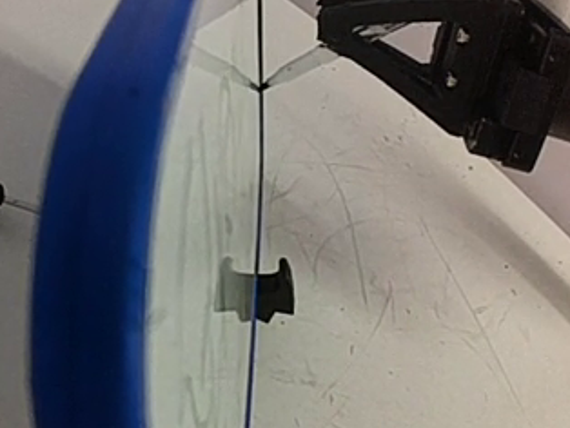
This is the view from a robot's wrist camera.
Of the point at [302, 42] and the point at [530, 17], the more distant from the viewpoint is the point at [302, 42].
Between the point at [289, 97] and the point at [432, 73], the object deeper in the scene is the point at [289, 97].
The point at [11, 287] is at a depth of 25.2 centimetres.
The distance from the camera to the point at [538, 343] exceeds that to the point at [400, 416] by 15.2 centimetres.
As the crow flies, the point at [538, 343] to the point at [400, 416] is 21.3 centimetres.
